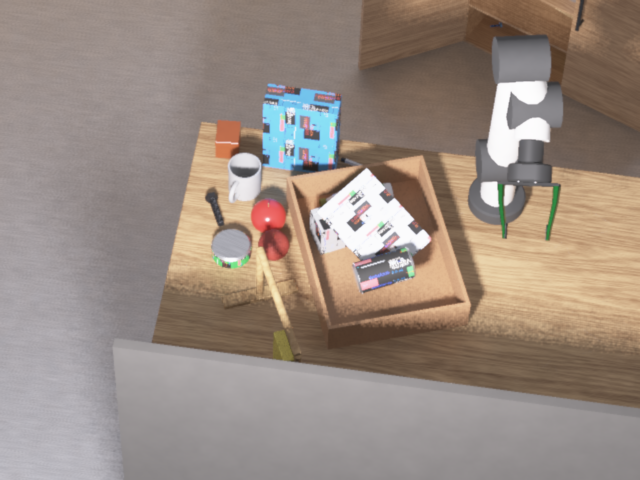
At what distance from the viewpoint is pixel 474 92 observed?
6.133 m

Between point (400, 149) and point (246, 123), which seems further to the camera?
point (246, 123)

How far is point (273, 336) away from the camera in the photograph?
14.603ft

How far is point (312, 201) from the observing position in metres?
4.829

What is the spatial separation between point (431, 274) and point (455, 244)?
3.86 inches

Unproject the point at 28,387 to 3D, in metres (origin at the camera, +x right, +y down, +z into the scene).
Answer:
(-0.722, 0.365, 5.530)

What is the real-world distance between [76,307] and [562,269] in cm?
147.2

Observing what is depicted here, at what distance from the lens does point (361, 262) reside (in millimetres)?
4601

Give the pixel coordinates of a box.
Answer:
(301,129)

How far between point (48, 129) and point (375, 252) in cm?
163.1

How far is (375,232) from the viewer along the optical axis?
15.325ft

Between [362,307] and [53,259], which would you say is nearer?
[362,307]

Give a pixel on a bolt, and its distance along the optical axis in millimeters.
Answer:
(215, 207), 4792 millimeters

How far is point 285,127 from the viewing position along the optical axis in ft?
15.640

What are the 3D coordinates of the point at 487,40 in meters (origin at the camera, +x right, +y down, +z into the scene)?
(0.468, -0.557, 6.236)

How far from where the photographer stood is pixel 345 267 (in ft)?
15.511

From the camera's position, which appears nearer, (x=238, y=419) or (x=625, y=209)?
(x=238, y=419)

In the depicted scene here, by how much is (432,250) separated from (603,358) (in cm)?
43.7

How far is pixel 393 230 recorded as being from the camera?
4.668m
